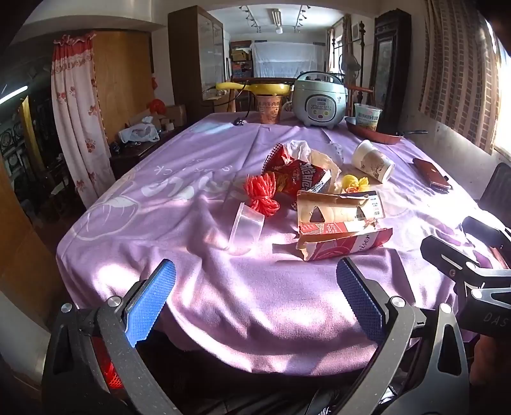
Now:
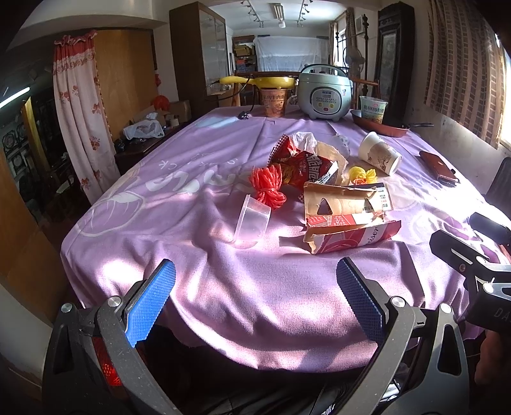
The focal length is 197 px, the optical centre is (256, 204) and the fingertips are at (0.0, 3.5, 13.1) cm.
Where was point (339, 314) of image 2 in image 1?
[331, 319]
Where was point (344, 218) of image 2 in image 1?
[336, 226]
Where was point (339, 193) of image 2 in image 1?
[331, 201]
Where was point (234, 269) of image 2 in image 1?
[229, 276]
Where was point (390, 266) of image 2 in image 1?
[381, 272]
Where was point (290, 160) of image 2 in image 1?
[284, 168]
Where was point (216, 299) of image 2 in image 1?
[211, 305]
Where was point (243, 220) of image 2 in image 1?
[237, 227]
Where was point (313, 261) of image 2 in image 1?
[306, 268]
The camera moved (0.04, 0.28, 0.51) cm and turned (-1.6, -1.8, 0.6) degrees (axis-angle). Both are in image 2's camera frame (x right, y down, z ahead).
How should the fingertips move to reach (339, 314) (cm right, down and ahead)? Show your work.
Same point in image 1: (331, 319)
Lens distortion: too large to triangulate
Estimated depth ≈ 14.4 cm
Right of the camera ≈ 7.5 cm
Down from the camera ≈ 9.9 cm
From the fingertips = (right, down, depth) - fingertips = (7.5, 9.9, 14.4) - (0.0, 3.5, 13.1) = (7.5, 6.4, 1.3) cm
Would closing now pinch that exact spot? no
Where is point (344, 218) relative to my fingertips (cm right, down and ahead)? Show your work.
Same point in image 1: (336, 226)
Lens distortion: small
Corrected for the turn = (336, 226) rotated by (1.6, 1.8, -0.6) degrees = (343, 220)
Disparity in y = 220 - 218 = 2 px, too small to triangulate
Estimated depth ≈ 21.9 cm
Right of the camera ≈ 10.5 cm
Down from the camera ≈ 1.7 cm
From the fingertips = (right, down, depth) - fingertips = (10.5, 1.7, 21.9) - (0.0, 3.5, 13.1) = (10.5, -1.8, 8.8) cm
Would closing now pinch that exact spot? no
